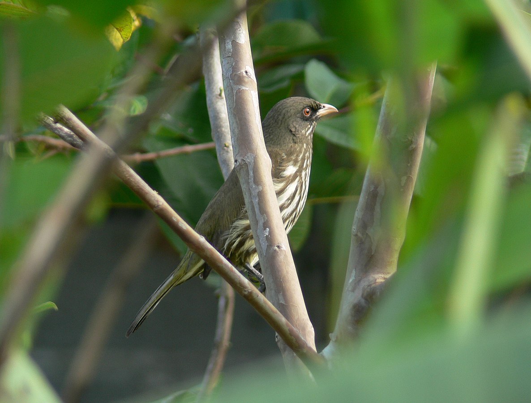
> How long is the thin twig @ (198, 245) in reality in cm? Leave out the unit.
22.9
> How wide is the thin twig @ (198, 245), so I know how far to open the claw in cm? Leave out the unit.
1.1
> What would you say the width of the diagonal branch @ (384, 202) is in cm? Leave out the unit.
3.2
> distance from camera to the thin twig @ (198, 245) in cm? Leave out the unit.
55.9
